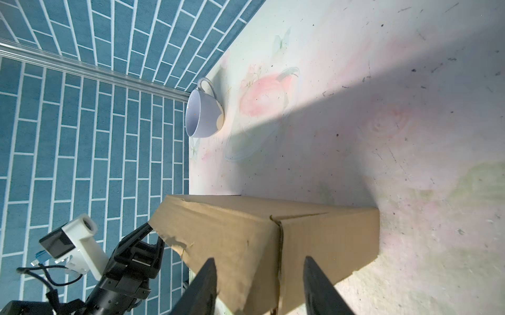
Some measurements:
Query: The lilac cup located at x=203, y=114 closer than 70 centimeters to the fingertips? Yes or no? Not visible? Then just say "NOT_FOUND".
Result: Yes.
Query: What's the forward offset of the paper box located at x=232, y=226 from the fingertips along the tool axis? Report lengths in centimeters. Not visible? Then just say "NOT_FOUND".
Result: About 3.7 centimeters.
